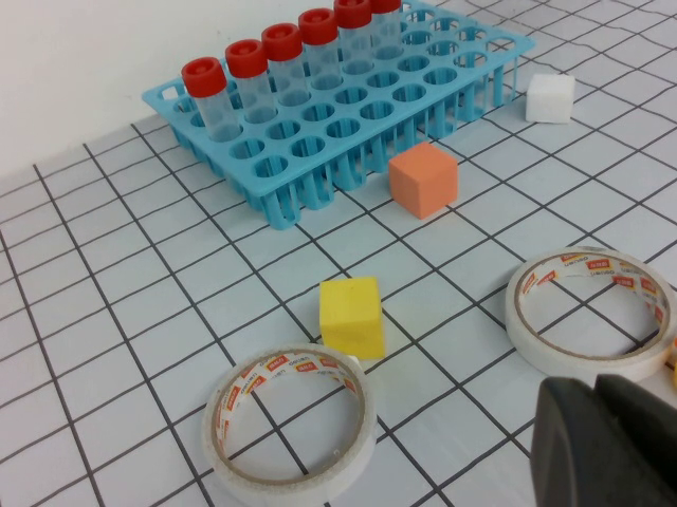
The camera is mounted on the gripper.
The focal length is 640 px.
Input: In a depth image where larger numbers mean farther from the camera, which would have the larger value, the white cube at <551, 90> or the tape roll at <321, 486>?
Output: the white cube
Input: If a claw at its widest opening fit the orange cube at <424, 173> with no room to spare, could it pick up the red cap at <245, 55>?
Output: yes
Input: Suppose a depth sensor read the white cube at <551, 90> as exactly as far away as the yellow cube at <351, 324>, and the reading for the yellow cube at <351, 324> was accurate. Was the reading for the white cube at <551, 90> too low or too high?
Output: too low
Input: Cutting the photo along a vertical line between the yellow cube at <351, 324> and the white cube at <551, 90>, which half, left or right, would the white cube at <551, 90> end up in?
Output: right
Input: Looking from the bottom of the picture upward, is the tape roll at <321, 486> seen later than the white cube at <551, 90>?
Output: no
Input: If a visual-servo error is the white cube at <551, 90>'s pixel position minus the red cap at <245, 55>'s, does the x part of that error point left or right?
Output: right
